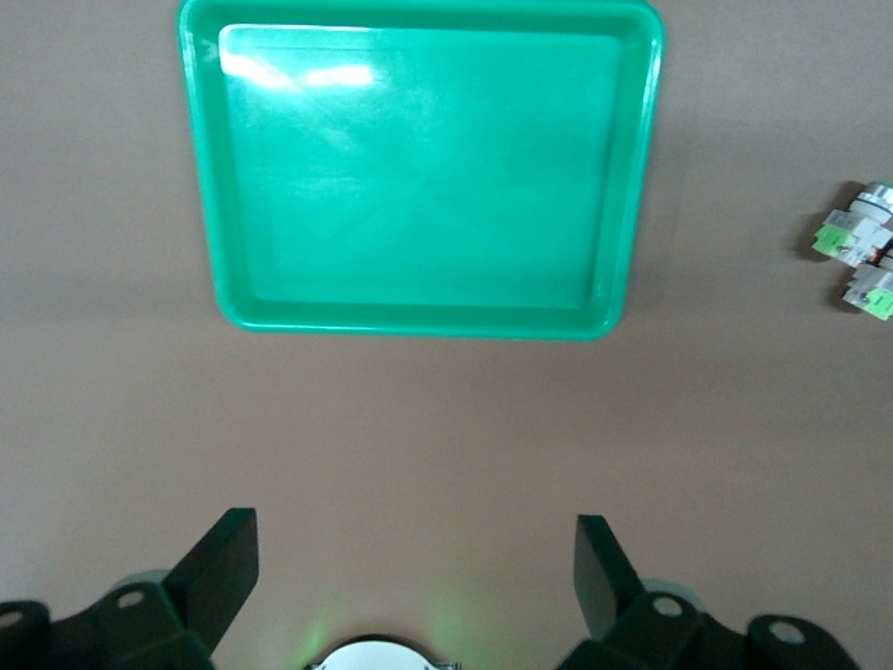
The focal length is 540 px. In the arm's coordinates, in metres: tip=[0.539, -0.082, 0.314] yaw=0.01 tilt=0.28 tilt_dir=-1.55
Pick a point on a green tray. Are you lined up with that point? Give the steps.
Green tray: at (419, 320)
Spot straight below the gripper: (436, 280)
Gap right in the image: about -0.015 m
Gap up in the image: about -0.031 m
Image right, in the arm's axes = (cos(yaw), sin(yaw)) = (cos(0.01), sin(0.01)) = (1.000, 0.010)
Image up, in the arm's axes = (-sin(yaw), cos(yaw)) = (-0.010, 1.000)
Move = gap right * image right + gap up * image up = -0.015 * (1.000, 0.010) + (-0.031) * (-0.010, 1.000) = (-0.015, -0.031) m
Goal = tip + move = (0.539, -0.082) + (-0.015, -0.031) = (0.524, -0.113) m
Length of the move = sqrt((-0.015)^2 + (-0.031)^2) = 0.034 m
Lined up (within 0.02 m)? 0.034 >= 0.02, so no
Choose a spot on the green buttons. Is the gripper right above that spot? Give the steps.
Green buttons: at (847, 239)
Spot straight below the gripper: (436, 280)
Gap right in the image: about 0.324 m
Gap up in the image: about 0.034 m
Image right, in the arm's axes = (cos(yaw), sin(yaw)) = (cos(0.01), sin(0.01)) = (1.000, 0.010)
Image up, in the arm's axes = (-sin(yaw), cos(yaw)) = (-0.010, 1.000)
Move = gap right * image right + gap up * image up = 0.324 * (1.000, 0.010) + 0.034 * (-0.010, 1.000) = (0.324, 0.037) m
Goal = tip + move = (0.539, -0.082) + (0.324, 0.037) = (0.863, -0.045) m
Length of the move = sqrt(0.324^2 + 0.037^2) = 0.326 m
Lined up (within 0.02 m)? 0.326 >= 0.02, so no
